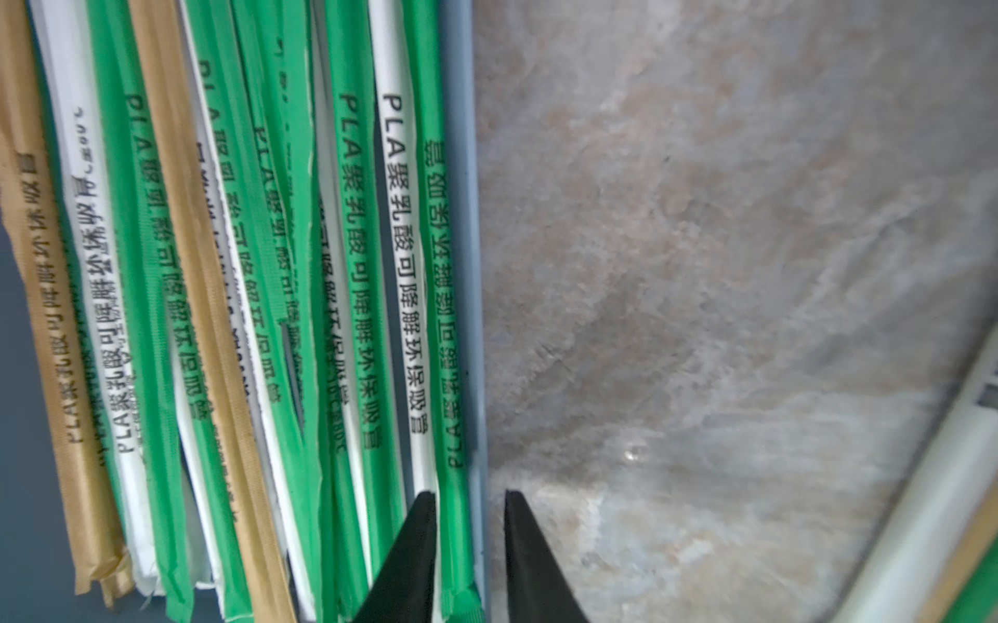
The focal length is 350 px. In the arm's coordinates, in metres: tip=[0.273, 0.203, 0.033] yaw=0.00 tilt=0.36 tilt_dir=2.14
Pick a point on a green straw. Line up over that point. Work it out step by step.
Green straw: pixel (459, 593)
Spot straight below the gripper: (499, 466)
Gap right in the image ≈ -0.012 m
Gap up in the image ≈ -0.041 m
Image right, in the arm's axes = (cos(yaw), sin(yaw)) = (cos(0.00), sin(0.00)) = (1.000, 0.000)
Image up, in the arm's axes = (-sin(yaw), cos(yaw)) = (0.000, 1.000)
Move = gap right · image right + gap up · image up = -0.012 · (1.000, 0.000) + (-0.041) · (0.000, 1.000) = (-0.012, -0.041) m
New position = tip + move = (0.273, 0.203) + (-0.012, -0.041) = (0.261, 0.162) m
Distance to move = √((-0.012)² + (-0.041)²) = 0.043 m
Lined up to begin with (within 0.02 m)? 0.043 ≥ 0.02, so no
